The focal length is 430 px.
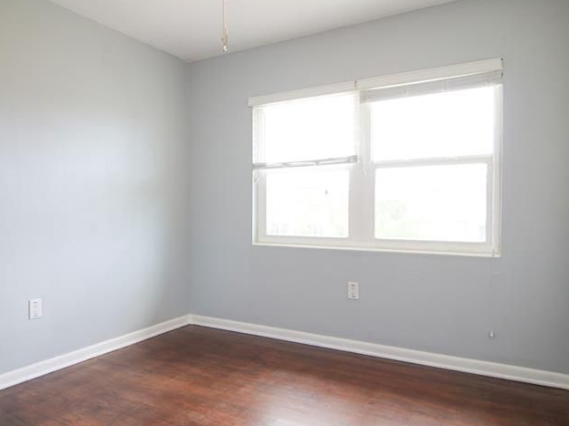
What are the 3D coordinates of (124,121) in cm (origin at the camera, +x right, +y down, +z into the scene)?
(-126, -71, 331)

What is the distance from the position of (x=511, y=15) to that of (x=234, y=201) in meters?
2.34

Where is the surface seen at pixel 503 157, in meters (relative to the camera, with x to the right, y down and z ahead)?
(1.36, -0.34, 2.86)

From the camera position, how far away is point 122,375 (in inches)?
105

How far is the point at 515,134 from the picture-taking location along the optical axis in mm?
2832

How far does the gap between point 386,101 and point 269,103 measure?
0.96 m

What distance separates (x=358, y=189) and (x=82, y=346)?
232 cm

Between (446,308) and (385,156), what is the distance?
1.14 meters

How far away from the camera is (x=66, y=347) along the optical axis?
9.23 feet

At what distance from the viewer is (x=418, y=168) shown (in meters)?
3.13

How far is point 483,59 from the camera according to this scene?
9.54 feet

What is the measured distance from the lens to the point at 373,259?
3225 millimetres

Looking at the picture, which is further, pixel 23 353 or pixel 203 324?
pixel 203 324

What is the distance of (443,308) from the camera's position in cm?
301

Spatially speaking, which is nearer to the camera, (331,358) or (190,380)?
(190,380)

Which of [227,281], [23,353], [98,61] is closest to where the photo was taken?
[23,353]

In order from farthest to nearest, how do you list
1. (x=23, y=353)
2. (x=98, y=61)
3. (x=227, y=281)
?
(x=227, y=281) → (x=98, y=61) → (x=23, y=353)

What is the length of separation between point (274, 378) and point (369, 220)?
1.34 meters

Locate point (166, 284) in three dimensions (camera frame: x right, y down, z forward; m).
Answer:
(-1.06, 0.64, 3.74)

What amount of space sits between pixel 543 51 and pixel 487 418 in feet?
6.97

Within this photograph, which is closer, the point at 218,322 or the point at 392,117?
the point at 392,117

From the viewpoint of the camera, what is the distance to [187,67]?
13.2 ft

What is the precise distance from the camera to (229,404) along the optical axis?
232cm
